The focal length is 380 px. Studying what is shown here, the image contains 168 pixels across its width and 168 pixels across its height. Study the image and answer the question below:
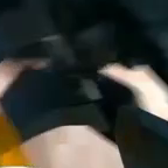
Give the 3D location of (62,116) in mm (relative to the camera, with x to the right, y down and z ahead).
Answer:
(-12, 17, 202)

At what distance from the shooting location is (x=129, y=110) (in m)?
0.110

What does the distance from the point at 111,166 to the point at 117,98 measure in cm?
34.9

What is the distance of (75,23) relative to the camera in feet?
0.588

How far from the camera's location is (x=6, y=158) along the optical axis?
156 mm

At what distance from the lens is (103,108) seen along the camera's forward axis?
0.212m

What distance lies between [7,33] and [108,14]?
1.87 inches

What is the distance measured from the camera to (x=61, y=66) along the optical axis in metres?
0.188

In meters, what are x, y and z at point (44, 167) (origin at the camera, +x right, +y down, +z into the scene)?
(-0.055, 0.114, 0.526)

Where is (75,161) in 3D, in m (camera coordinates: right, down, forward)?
(-0.015, 0.106, 0.541)

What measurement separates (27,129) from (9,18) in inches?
2.18

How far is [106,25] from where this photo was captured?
0.585ft

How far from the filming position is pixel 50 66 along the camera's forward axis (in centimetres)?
18.9

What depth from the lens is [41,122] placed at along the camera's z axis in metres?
0.194

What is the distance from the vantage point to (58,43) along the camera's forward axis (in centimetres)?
18.1
